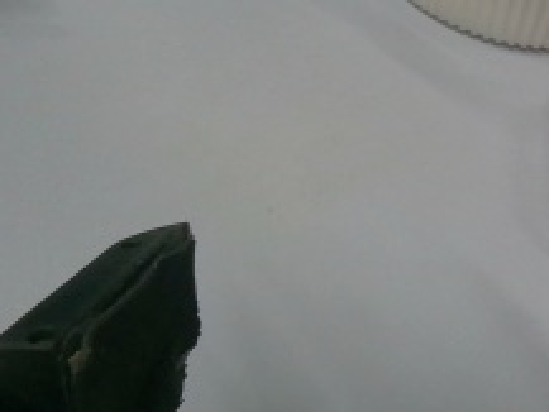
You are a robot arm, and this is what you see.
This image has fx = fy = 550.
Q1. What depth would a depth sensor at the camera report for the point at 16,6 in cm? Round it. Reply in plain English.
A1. Estimated at 33 centimetres.

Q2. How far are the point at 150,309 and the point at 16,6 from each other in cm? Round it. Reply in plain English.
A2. Roughly 30 centimetres.

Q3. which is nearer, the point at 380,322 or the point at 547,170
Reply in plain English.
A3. Going with the point at 380,322.

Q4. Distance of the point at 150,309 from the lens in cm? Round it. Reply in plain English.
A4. Approximately 8 centimetres.

